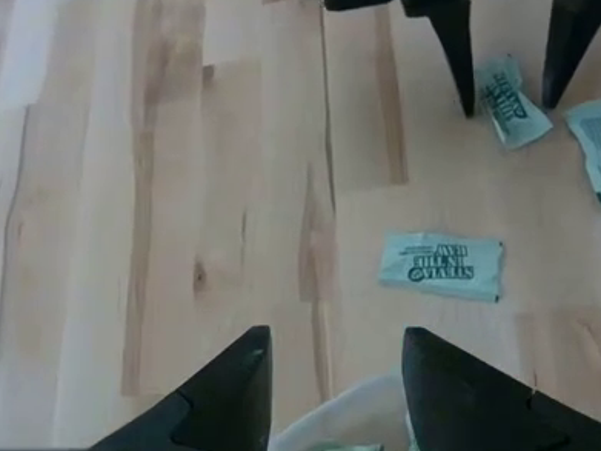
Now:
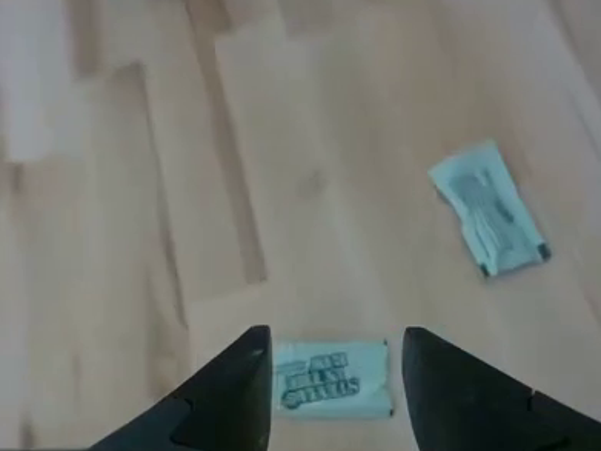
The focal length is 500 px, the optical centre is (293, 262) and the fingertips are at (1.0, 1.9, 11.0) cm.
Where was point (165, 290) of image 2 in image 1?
[323, 180]
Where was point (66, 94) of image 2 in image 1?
[256, 13]
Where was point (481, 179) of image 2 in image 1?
out of view
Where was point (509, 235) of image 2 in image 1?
out of view
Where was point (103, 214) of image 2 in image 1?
[277, 115]
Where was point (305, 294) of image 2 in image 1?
[438, 197]
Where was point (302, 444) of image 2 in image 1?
[418, 310]
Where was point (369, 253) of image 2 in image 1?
[499, 172]
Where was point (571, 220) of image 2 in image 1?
out of view
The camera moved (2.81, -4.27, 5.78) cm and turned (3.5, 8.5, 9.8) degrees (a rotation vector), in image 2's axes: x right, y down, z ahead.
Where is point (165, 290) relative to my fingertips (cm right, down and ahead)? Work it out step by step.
Match in image 1: (323, 180)
Lens distortion: small
With the camera's turn undone = (323, 180) rotated by (-3.5, -8.5, -9.8) degrees = (237, 213)
Disparity in y = 213 - 290 = -77 px
Pixels from centre = 213 - 262 = -49 px
Depth = (focal length * move down - pixels from centre * move ahead) / disparity = (500 * (-4.27) - (-49) * 5.78) / (-77) = (-2135 - (-283.22)) / (-77) = -1851.78 / (-77) = 24.0 cm
Right of the camera = (x - centre x) * depth / focal length = (165 - 293) * 24.0 / 500 = -6.1 cm
Down from the camera = (y - centre y) * depth / focal length = (290 - 262) * 24.0 / 500 = 1.3 cm
From the fingertips = (right, down, depth) - fingertips = (-6.1, 1.3, 24.0) - (1.0, 1.9, 11.0) = (-7.1, -0.6, 13.0) cm
Between the fingers? no
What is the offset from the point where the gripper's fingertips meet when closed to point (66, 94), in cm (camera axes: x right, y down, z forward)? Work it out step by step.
Match in image 1: (256, 13)
Lens distortion: small
With the camera's turn undone = (256, 13) rotated by (-3.5, -8.5, -9.8) degrees = (143, 60)
Disparity in x = 143 - 66 = 77 px
Pixels from centre = 143 - 293 = -150 px
Depth = (focal length * move right - pixels from centre * move ahead) / disparity = (500 * 2.81 - (-150) * 5.78) / 77 = (1405 - (-867)) / 77 = 2272 / 77 = 29.5 cm
Right of the camera = (x - centre x) * depth / focal length = (66 - 293) * 29.5 / 500 = -13.4 cm
Down from the camera = (y - centre y) * depth / focal length = (94 - 262) * 29.5 / 500 = -9.9 cm
From the fingertips = (right, down, depth) - fingertips = (-13.4, -9.9, 29.5) - (1.0, 1.9, 11.0) = (-14.4, -11.8, 18.5) cm
Between the fingers? no
